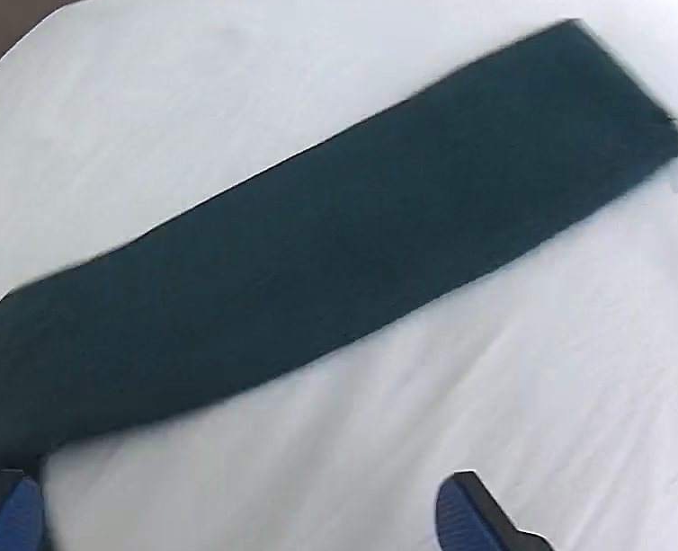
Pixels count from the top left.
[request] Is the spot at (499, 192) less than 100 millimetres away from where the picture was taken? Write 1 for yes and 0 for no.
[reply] 0
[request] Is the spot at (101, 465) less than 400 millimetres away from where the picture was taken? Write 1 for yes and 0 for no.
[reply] 1
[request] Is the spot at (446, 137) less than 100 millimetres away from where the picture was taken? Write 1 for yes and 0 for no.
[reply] 0
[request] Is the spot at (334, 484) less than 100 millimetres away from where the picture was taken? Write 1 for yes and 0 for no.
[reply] 0
